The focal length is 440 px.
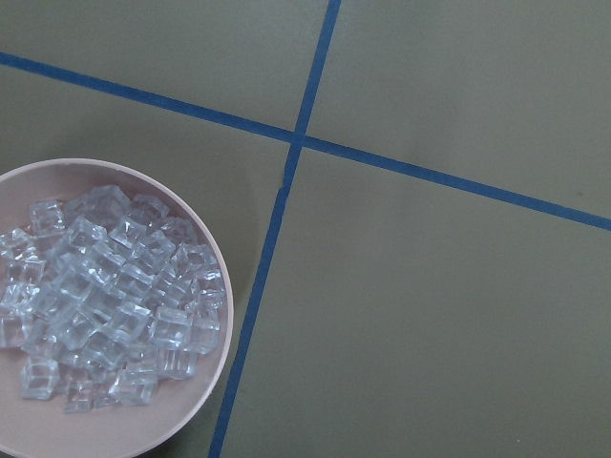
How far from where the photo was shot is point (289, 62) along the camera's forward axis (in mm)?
385

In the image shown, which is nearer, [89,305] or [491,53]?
[89,305]

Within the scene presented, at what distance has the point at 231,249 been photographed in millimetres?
386

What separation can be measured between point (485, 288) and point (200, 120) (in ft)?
0.967

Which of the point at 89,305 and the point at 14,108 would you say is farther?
the point at 14,108

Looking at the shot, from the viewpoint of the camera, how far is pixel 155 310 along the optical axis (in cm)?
33.0

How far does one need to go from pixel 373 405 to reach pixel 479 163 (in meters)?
0.238

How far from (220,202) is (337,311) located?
5.56 inches

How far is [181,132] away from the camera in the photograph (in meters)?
0.381

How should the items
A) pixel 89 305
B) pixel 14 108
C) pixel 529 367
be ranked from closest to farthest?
pixel 89 305
pixel 14 108
pixel 529 367

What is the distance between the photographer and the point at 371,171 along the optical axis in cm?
39.1

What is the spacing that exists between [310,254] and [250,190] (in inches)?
3.04

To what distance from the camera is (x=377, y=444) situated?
0.398 meters

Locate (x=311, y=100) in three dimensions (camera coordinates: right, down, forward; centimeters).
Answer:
(0.4, -11.1, 38.7)

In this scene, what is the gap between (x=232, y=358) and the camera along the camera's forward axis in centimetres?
38.8

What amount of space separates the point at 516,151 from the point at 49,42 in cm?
41.9

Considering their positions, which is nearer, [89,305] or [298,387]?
[89,305]

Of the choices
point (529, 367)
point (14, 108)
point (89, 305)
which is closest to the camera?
point (89, 305)

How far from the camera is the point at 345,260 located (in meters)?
0.392

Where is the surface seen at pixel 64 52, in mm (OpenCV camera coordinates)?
(-206, -150, 374)

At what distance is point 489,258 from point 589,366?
0.461 feet

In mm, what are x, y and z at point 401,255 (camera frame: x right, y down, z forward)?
(85, 25, 395)

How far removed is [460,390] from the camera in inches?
15.79
